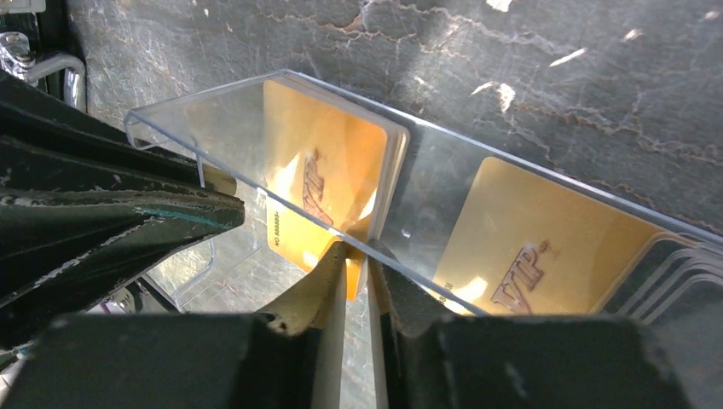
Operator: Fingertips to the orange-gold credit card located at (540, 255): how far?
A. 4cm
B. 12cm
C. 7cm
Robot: C.
